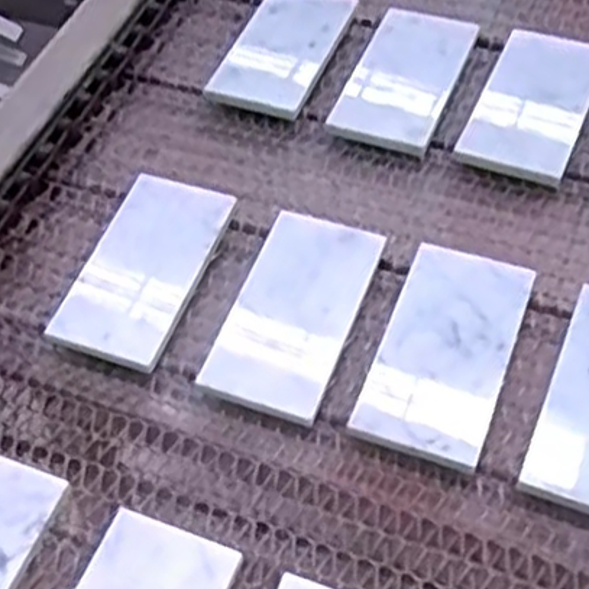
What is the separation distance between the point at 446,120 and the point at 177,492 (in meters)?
0.384

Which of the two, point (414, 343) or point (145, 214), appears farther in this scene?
point (145, 214)

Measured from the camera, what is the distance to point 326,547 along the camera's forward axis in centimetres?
54.6

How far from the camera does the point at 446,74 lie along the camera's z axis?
0.802 meters

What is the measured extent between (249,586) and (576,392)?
0.231m

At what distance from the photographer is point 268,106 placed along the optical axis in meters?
0.790

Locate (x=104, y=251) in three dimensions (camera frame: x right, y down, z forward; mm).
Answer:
(-135, -31, 673)

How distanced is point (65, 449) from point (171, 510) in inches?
3.19

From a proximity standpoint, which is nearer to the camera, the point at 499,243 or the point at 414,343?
the point at 414,343

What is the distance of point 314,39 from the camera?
83.4cm

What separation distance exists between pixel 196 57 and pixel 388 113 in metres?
0.197

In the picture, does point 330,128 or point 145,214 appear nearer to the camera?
point 145,214

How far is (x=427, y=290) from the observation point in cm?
64.8

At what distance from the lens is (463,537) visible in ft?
1.815

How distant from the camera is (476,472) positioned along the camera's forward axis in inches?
22.73

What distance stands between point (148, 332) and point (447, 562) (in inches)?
9.41

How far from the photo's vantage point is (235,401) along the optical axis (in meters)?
0.596

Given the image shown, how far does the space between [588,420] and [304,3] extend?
0.462 meters

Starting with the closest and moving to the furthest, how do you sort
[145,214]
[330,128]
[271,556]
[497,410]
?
[271,556]
[497,410]
[145,214]
[330,128]

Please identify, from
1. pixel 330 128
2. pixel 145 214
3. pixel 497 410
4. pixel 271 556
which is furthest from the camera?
pixel 330 128

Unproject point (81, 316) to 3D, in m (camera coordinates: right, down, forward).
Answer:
(-0.142, 0.014, 0.630)

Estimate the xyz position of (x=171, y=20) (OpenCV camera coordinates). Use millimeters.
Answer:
(-113, -249, 886)

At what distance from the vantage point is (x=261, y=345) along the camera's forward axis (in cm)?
62.3
